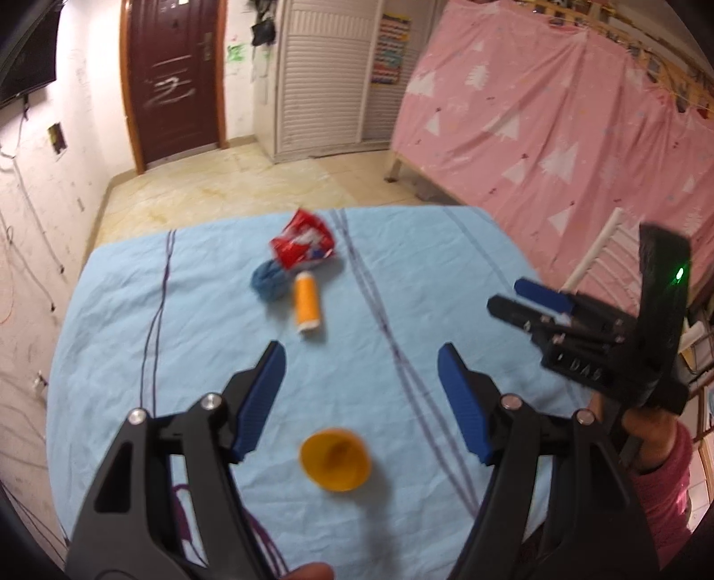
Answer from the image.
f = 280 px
The distance between the lens and the surface at 396,503 is fourteen centimetres.
The surface at 338,338 appears at a camera distance of twenty-two centimetres.
Comparing how far the surface at 508,143 and the surface at 227,439 are from the camera, the farther is the surface at 508,143.
Relative to the camera, the surface at 200,416 sits at a depth of six centimetres.
The distance from the camera to the surface at 161,384 is sixteen centimetres.
The camera sees the surface at 492,303 at a depth of nineteen centimetres.
